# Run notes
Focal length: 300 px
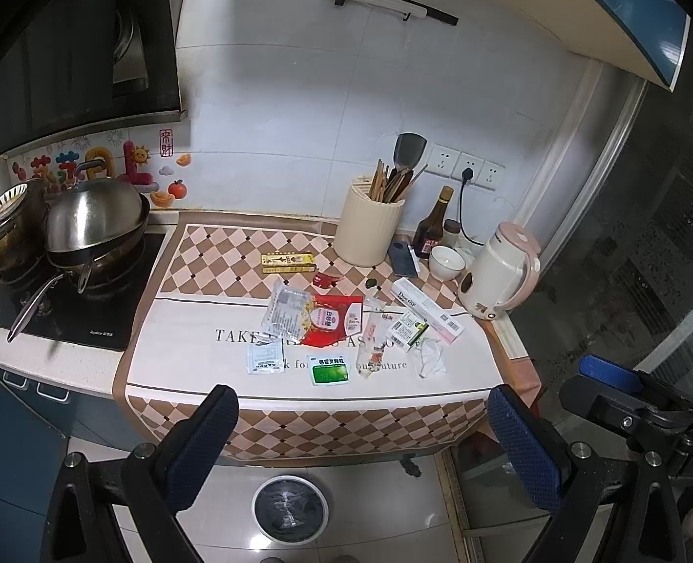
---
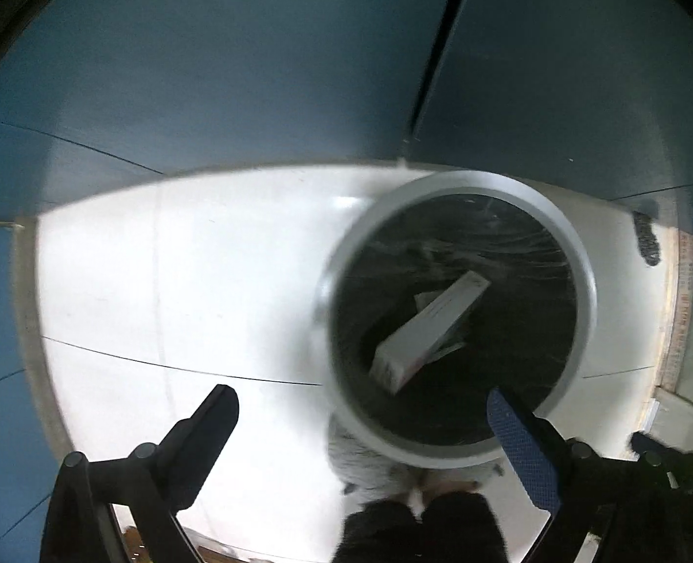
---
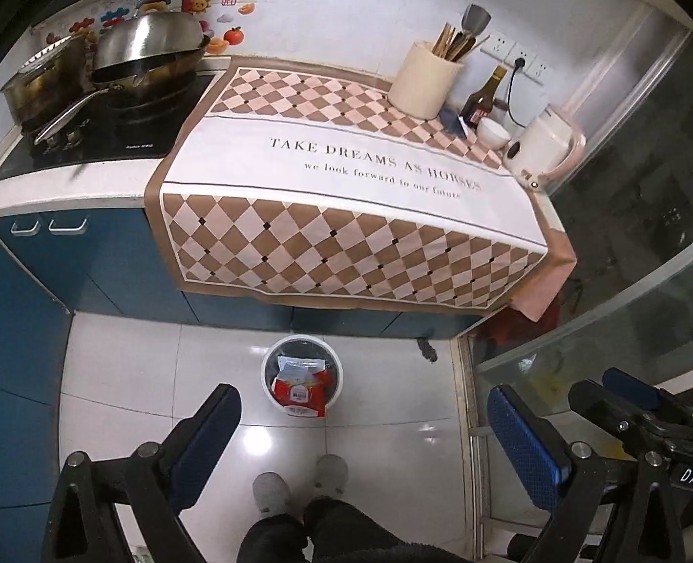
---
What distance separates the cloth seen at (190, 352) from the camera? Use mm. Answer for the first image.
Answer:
The distance between the lens and the cloth seen at (190, 352) is 518 mm.
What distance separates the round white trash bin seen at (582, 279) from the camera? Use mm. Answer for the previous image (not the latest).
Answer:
The round white trash bin seen at (582, 279) lies at roughly 198 mm from the camera.
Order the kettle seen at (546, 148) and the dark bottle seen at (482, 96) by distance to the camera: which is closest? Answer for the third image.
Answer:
The nearer to the camera, of the kettle seen at (546, 148) and the dark bottle seen at (482, 96), is the kettle.
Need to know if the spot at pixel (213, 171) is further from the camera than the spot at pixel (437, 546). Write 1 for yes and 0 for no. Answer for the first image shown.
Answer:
0
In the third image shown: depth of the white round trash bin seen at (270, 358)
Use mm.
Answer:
The camera is separated from the white round trash bin seen at (270, 358) by 851 mm.
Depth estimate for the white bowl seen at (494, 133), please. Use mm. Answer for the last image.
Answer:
By my estimate, the white bowl seen at (494, 133) is 706 mm from the camera.
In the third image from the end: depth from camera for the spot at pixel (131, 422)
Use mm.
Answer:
Along the camera's viewing axis, the spot at pixel (131, 422) is 470 mm out.
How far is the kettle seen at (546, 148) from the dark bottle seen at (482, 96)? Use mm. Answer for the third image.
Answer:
The estimated distance from the dark bottle seen at (482, 96) to the kettle seen at (546, 148) is 267 mm.
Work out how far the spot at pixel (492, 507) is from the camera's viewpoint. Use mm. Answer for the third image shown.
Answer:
The range from the camera to the spot at pixel (492, 507) is 890 mm.
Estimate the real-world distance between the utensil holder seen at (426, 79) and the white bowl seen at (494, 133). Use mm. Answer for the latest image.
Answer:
The white bowl seen at (494, 133) lies at a distance from the utensil holder seen at (426, 79) of about 255 mm.
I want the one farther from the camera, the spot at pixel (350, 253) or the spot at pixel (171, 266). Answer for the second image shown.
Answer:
Out of the spot at pixel (350, 253) and the spot at pixel (171, 266), the one further from the camera is the spot at pixel (171, 266).
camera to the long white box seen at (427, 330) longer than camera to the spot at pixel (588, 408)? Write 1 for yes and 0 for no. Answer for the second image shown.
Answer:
0
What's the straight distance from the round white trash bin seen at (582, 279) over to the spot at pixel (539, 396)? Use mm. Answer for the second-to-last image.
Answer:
The segment joining the round white trash bin seen at (582, 279) and the spot at pixel (539, 396) has a length of 118 mm.
